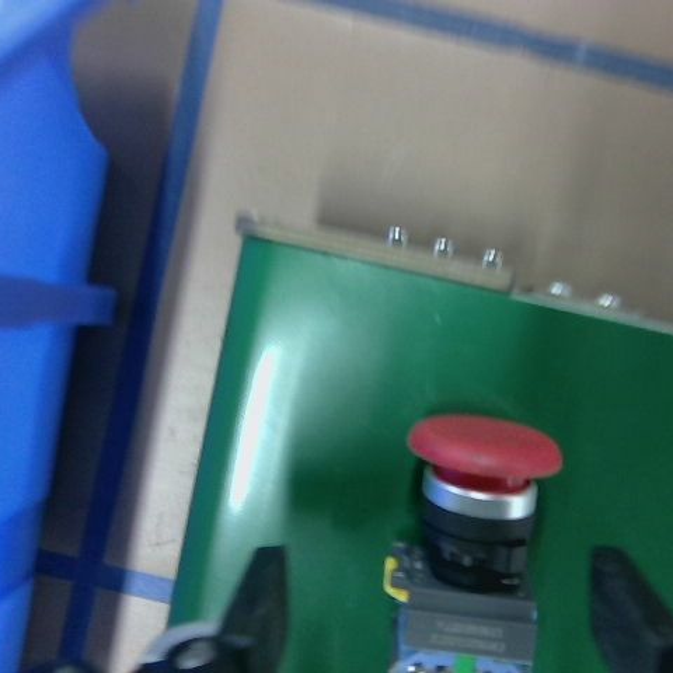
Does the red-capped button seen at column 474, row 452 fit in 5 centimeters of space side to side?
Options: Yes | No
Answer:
Yes
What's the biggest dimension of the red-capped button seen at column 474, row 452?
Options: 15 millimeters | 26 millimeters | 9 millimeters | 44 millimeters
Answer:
44 millimeters
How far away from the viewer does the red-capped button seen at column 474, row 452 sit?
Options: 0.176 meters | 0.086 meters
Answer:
0.176 meters
